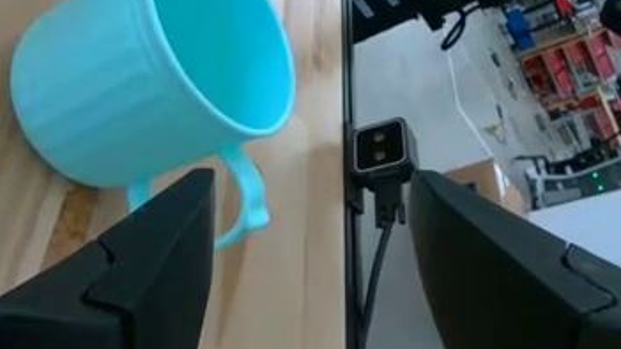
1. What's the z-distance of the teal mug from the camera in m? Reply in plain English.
That's 0.187 m.
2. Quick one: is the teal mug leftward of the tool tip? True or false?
True.
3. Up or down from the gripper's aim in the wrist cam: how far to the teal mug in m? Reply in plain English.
Estimate: 0.002 m up.
